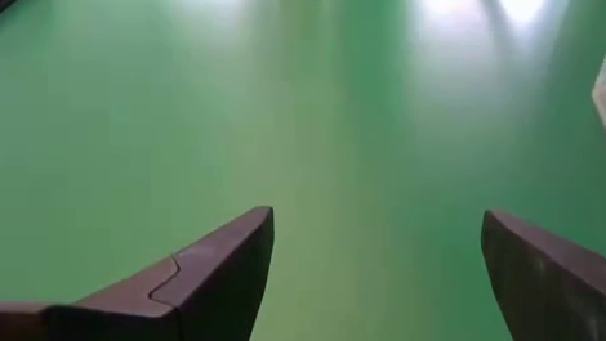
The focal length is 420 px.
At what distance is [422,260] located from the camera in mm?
221

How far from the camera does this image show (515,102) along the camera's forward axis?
302 millimetres

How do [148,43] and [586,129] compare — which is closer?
[586,129]

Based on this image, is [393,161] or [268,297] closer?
[268,297]

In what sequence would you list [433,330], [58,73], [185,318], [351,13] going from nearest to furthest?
[185,318], [433,330], [58,73], [351,13]

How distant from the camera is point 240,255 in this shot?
8.3 cm

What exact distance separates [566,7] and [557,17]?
0.028 m

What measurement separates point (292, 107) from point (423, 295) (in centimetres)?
16.5

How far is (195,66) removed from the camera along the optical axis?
353 mm

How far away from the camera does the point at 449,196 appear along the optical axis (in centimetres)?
24.7

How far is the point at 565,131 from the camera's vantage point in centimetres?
27.8

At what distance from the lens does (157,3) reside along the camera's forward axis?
0.431 meters

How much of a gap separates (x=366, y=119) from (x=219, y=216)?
12.4cm

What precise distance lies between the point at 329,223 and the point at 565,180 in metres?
0.152

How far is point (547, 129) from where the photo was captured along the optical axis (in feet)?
0.921

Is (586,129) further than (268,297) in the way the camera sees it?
Yes

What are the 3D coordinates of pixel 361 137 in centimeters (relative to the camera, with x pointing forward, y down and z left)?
(28.5, -2.3, -4.1)

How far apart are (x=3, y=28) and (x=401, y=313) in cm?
43.6

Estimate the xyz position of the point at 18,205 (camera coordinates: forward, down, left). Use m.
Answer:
(0.263, 0.020, 0.168)

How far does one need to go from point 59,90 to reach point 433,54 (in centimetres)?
30.4

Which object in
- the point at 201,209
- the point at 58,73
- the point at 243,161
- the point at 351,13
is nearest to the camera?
the point at 201,209

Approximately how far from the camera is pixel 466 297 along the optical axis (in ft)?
0.672

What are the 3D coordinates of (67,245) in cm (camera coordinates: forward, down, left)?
(24.2, 4.1, 12.8)
